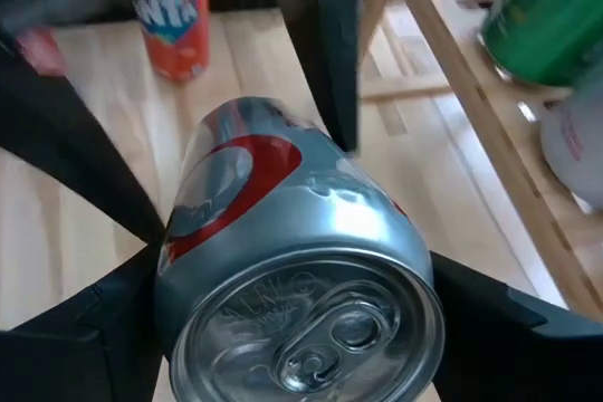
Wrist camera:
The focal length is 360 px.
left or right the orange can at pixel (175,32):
Left.
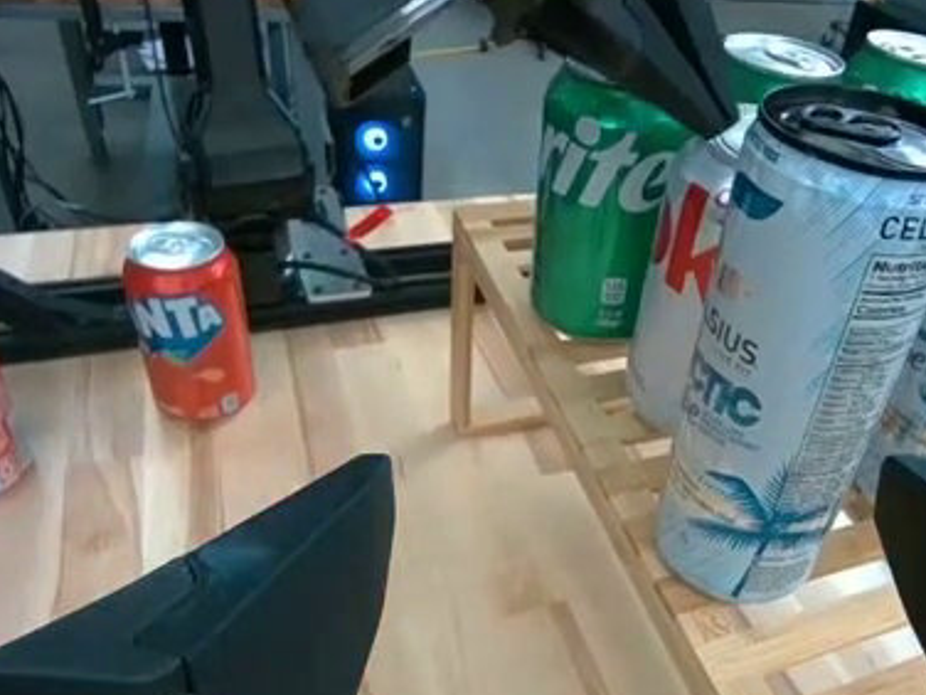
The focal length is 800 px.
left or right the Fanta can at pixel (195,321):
Left.
